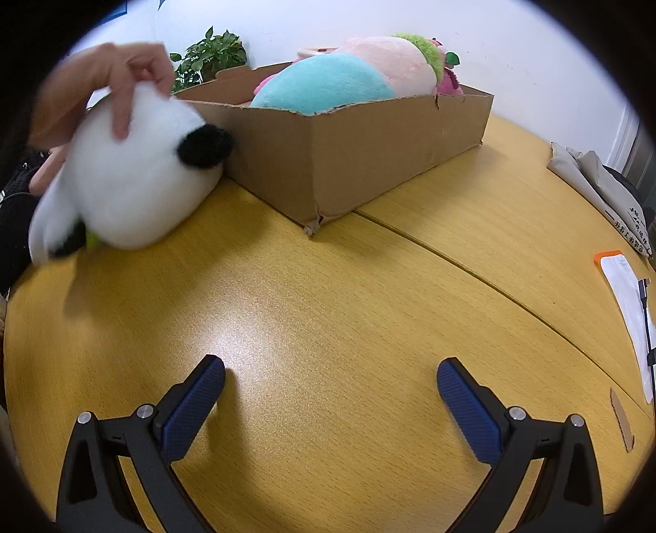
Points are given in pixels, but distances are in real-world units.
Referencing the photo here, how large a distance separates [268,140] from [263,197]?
0.060m

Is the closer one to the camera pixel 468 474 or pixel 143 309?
pixel 468 474

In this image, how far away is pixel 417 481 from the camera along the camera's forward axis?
0.251 ft

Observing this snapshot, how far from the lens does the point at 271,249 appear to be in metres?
0.152

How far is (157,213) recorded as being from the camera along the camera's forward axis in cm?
13.9

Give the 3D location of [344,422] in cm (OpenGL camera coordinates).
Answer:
(0.6, -5.8, -9.5)

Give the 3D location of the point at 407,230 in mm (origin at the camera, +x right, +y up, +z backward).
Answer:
(53, 37, -165)

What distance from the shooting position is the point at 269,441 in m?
0.089

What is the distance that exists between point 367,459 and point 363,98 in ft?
0.645

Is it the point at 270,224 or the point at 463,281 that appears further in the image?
the point at 270,224

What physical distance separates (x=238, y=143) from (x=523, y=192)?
0.299 meters

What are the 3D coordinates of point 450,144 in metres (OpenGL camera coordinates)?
(0.130, 0.150, -0.219)

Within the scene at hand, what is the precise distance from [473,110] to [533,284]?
208 mm

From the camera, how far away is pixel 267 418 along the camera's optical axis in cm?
9.5

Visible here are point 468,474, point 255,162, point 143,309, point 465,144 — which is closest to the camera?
point 468,474

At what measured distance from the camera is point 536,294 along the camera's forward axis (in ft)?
0.428

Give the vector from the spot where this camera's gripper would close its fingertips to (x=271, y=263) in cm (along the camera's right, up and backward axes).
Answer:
(-3.5, 4.8, -1.6)

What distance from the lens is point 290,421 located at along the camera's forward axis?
0.311 ft

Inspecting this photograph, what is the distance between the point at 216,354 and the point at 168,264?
81 millimetres

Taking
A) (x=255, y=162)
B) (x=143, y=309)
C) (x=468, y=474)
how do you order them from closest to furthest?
(x=468, y=474) → (x=143, y=309) → (x=255, y=162)

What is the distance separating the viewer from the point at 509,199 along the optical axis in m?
0.201

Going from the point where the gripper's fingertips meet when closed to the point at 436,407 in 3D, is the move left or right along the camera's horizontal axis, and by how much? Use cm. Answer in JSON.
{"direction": "right", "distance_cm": 4.7}

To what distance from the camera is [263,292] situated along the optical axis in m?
0.134

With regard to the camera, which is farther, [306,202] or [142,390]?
[306,202]

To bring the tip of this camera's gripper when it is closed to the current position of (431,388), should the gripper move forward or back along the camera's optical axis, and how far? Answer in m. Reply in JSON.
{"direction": "back", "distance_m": 0.027}

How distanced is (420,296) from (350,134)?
0.320 feet

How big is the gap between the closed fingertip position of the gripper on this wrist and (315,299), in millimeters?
30
